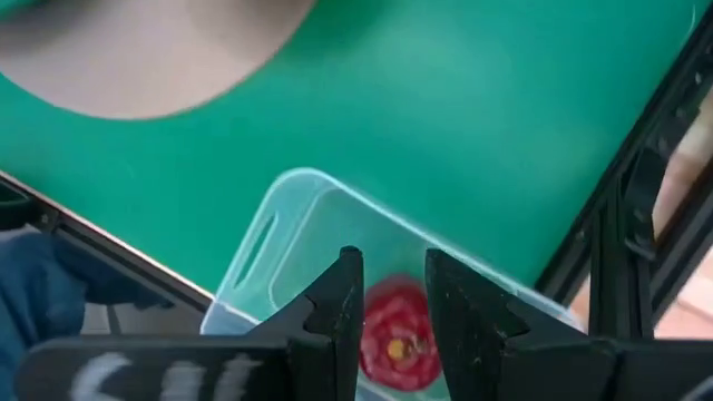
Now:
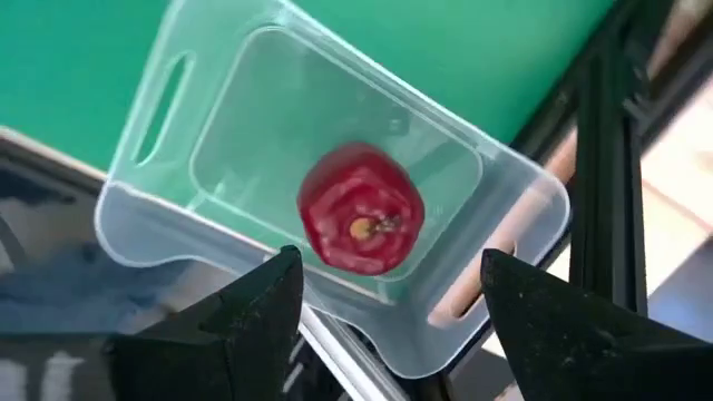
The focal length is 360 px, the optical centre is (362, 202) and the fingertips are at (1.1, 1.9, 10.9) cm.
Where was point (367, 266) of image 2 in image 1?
[404, 382]
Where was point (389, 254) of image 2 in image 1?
[421, 373]
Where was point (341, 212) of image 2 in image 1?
[380, 334]
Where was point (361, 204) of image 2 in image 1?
[396, 327]
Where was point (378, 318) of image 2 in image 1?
out of view
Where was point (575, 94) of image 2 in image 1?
[591, 231]
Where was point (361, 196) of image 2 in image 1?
[397, 321]
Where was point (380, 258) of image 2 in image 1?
[414, 376]
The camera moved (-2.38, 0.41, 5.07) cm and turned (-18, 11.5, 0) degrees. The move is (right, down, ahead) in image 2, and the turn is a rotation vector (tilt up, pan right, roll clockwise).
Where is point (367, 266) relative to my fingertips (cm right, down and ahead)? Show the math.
Match in image 1: (404, 382)
Lens distortion: small
Without the rotation = (404, 382) rotated by (18, -11.5, 0) degrees = (330, 256)
Disparity in x = 330 - 367 = -37 px
Pixels from centre = 330 - 362 = -32 px
Depth = (focal length * move right - pixels from centre * move ahead) / disparity = (360 * (-2.38) - (-32) * 5.07) / (-37) = (-856.8 - (-162.24)) / (-37) = -694.56 / (-37) = 18.8 cm
Right of the camera = (x - centre x) * depth / focal length = (367 - 362) * 18.8 / 360 = 0.3 cm
Down from the camera = (y - centre y) * depth / focal length = (266 - 202) * 18.8 / 360 = 3.3 cm
Offset = (right, down, depth) - fingertips = (0.3, 3.3, 18.8) - (1.1, 1.9, 10.9) = (-0.8, 1.4, 7.9) cm
Between the fingers? no
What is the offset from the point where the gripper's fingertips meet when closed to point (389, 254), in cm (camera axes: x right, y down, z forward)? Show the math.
Match in image 1: (421, 373)
Lens distortion: small
Without the rotation = (421, 373) rotated by (18, -11.5, 0) degrees = (346, 247)
Disparity in x = 346 - 389 = -43 px
Pixels from centre = 346 - 362 = -16 px
Depth = (focal length * move right - pixels from centre * move ahead) / disparity = (360 * (-2.38) - (-16) * 5.07) / (-43) = (-856.8 - (-81.12)) / (-43) = -775.68 / (-43) = 18.0 cm
Right of the camera = (x - centre x) * depth / focal length = (389 - 362) * 18.0 / 360 = 1.4 cm
Down from the camera = (y - centre y) * depth / focal length = (254 - 202) * 18.0 / 360 = 2.6 cm
Offset = (right, down, depth) - fingertips = (1.4, 2.6, 18.0) - (1.1, 1.9, 10.9) = (0.3, 0.7, 7.1) cm
Between the fingers? no
